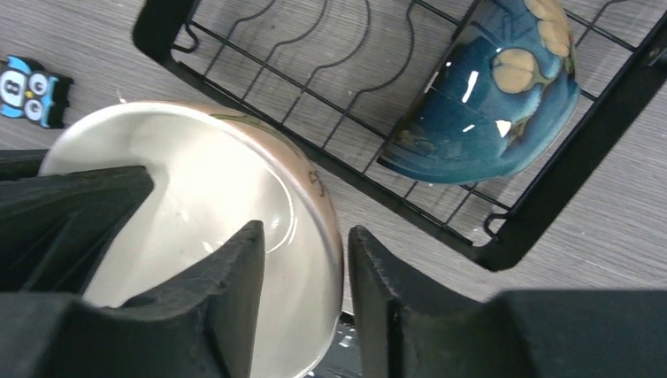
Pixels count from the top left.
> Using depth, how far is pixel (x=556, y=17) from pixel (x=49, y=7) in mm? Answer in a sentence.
I get 385 mm.
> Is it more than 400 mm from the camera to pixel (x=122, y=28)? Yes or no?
no
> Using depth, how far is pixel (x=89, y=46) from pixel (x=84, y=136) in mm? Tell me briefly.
Looks like 259 mm.
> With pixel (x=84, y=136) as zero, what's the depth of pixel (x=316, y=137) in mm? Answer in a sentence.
It's 185 mm deeper.
